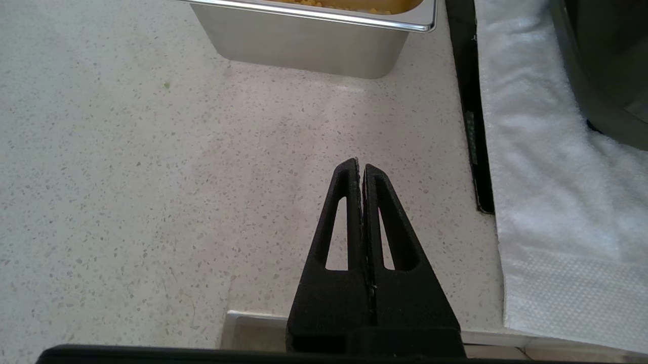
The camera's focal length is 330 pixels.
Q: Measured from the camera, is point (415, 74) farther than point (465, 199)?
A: yes
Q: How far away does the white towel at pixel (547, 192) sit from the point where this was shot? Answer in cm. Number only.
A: 30.7
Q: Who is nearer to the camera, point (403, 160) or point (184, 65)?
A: point (403, 160)
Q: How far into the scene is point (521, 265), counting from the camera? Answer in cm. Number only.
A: 28.4
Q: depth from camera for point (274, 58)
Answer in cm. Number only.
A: 38.0
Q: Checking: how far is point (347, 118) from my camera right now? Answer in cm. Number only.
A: 36.1
